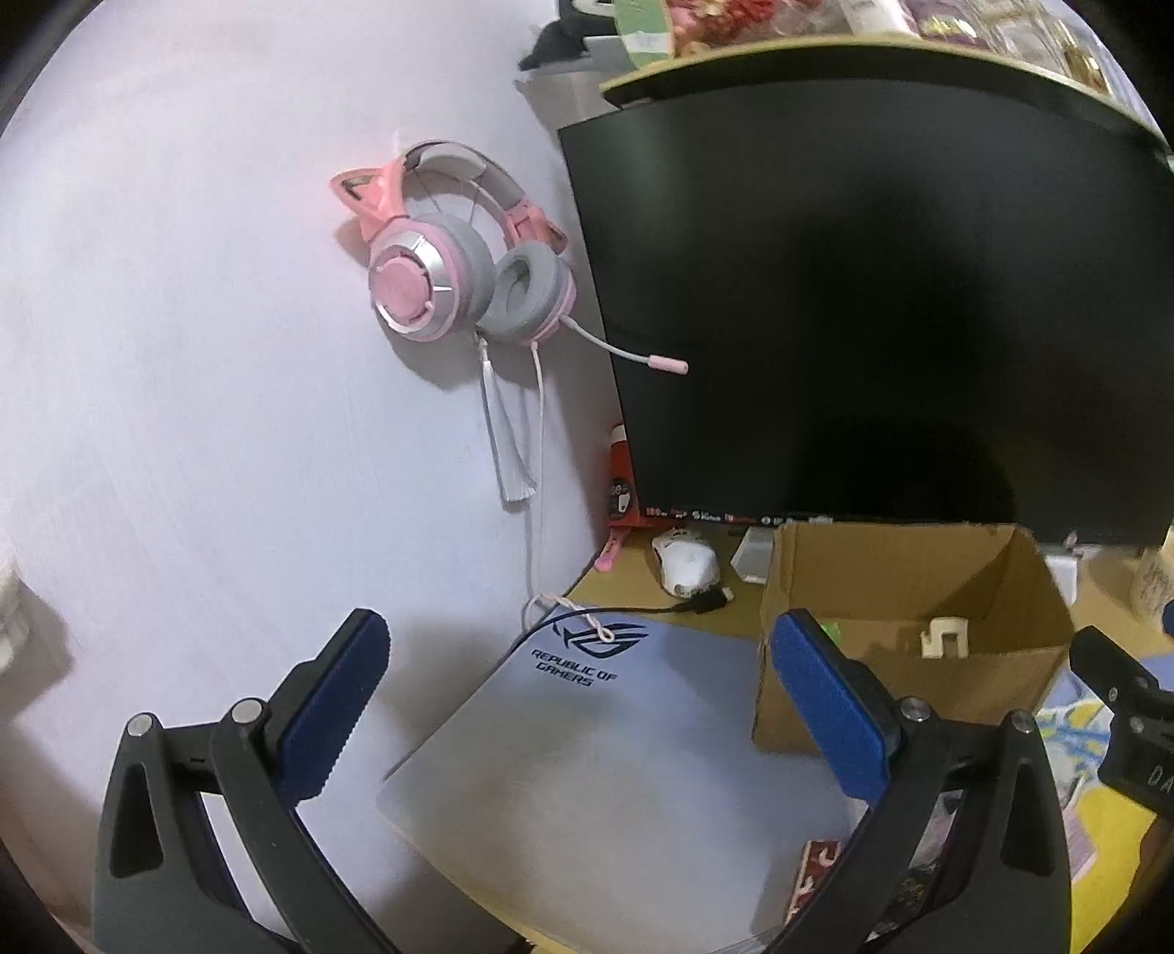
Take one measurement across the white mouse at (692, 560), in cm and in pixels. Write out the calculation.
Real size ≈ 6.0 cm
Edge pixels: (661, 569), (716, 555)
Size in pixels = √((716 − 661)² + (569 − 555)²) = 57 px
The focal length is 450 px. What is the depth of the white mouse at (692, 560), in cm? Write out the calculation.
Depth = focal length × real size ÷ size in pixels = 450 × 6.0 ÷ 57 = 47.4 cm
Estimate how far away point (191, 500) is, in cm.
20.3
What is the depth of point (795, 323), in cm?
28.3
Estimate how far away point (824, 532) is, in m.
0.329
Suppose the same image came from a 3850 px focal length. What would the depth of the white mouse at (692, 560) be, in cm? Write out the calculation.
Depth = focal length × real size ÷ size in pixels = 3850 × 6.0 ÷ 57 = 405.3 cm
